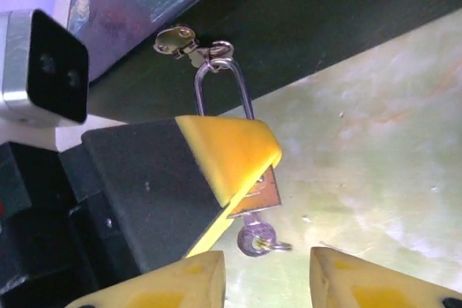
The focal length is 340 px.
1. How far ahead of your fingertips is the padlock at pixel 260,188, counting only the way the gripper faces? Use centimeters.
4.5 centimeters
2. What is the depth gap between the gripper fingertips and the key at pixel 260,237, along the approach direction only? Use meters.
0.041 meters
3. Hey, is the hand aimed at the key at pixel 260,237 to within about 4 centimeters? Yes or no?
Yes
